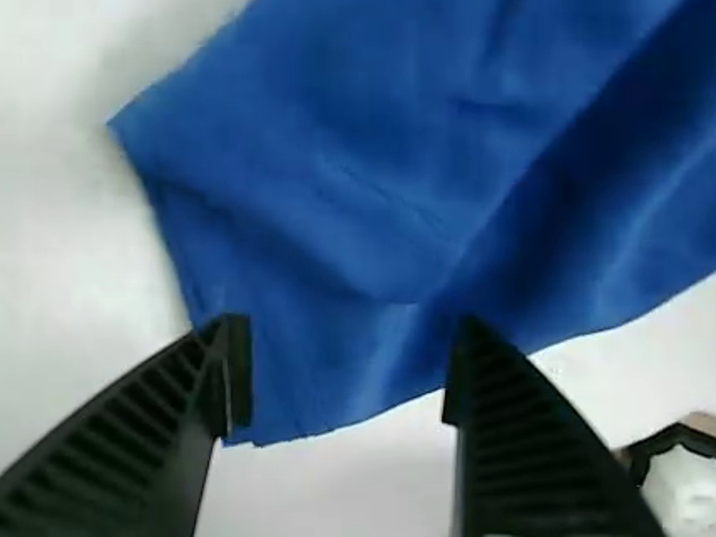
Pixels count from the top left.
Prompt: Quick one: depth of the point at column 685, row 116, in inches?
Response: 6.8 inches.

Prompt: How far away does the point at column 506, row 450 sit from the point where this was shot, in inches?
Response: 3.9 inches.

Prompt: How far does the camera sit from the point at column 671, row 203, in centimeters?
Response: 19.0 centimeters.

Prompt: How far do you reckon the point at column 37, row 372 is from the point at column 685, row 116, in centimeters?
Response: 17.1 centimeters.

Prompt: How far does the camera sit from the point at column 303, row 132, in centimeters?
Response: 16.2 centimeters.

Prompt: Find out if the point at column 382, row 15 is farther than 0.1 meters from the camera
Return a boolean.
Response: True

